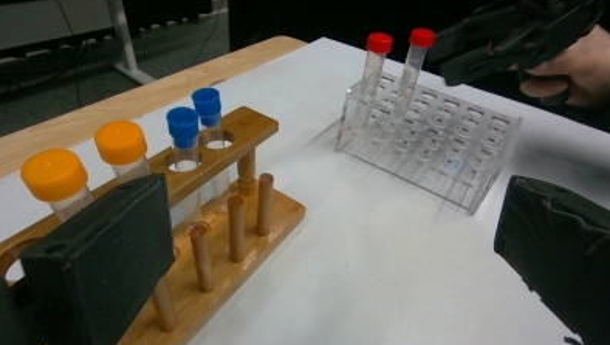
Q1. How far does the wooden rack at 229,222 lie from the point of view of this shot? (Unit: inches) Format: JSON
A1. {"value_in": 8.2}

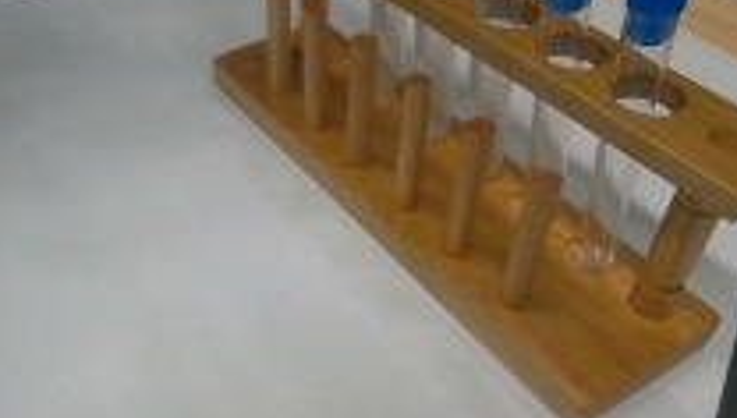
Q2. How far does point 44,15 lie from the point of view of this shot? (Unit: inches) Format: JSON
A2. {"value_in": 16.9}

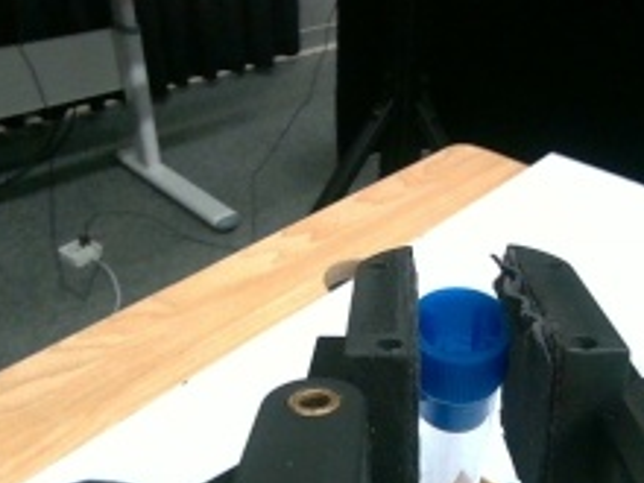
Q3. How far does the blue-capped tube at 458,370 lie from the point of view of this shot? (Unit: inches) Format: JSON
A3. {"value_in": 3.4}

